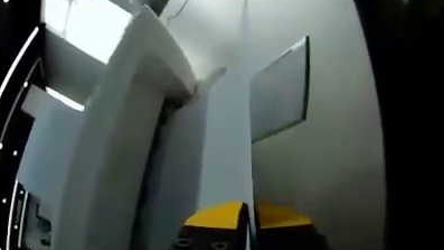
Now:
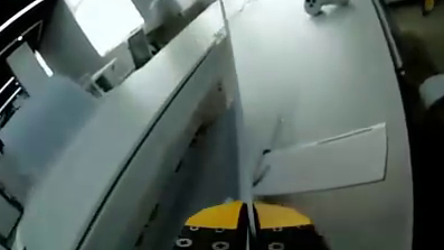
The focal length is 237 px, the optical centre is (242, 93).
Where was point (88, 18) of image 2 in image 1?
[80, 36]
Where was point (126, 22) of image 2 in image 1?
[117, 24]
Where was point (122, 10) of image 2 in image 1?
[107, 14]
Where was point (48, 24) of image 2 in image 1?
[46, 58]
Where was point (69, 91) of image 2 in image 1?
[60, 113]
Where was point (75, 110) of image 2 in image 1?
[68, 129]
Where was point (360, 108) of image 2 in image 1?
[311, 25]
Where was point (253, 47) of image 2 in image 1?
[214, 1]
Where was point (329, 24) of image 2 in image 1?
out of view
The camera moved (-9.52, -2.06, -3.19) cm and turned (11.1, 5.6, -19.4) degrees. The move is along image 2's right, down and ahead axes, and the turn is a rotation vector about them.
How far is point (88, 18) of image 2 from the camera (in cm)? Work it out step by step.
Match in image 1: (80, 36)
Lens distortion: too large to triangulate
Depth ~ 342.1 cm
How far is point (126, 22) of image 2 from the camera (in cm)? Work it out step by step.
Match in image 1: (117, 24)
Lens distortion: too large to triangulate
Depth ~ 326.5 cm
